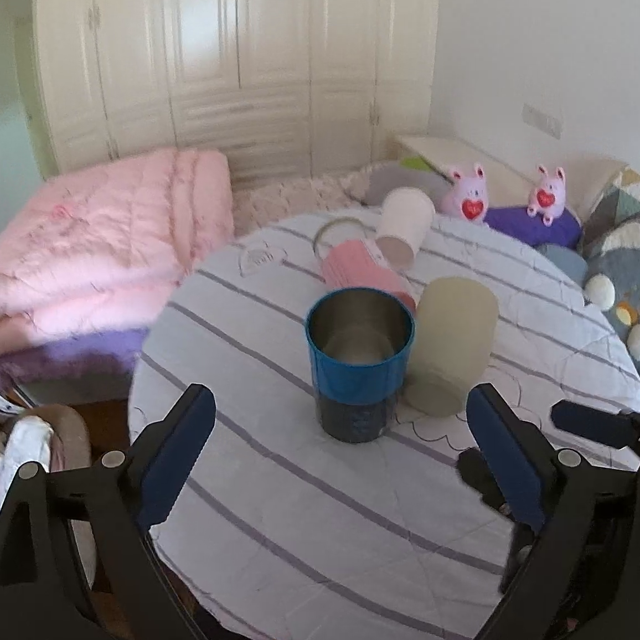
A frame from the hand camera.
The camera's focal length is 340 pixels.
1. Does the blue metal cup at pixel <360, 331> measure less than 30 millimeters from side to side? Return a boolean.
false
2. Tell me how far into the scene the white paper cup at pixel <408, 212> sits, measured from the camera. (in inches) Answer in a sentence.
The white paper cup at pixel <408, 212> is at a depth of 16 inches.
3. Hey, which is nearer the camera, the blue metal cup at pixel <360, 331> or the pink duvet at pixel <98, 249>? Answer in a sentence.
Comparing the blue metal cup at pixel <360, 331> with the pink duvet at pixel <98, 249>, the nearer to the camera is the blue metal cup.
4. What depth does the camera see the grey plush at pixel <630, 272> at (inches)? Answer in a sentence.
The grey plush at pixel <630, 272> has a depth from the camera of 23 inches.
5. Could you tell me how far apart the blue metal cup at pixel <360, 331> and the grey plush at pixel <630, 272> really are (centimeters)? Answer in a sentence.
The blue metal cup at pixel <360, 331> and the grey plush at pixel <630, 272> sit about 78 centimeters from each other.
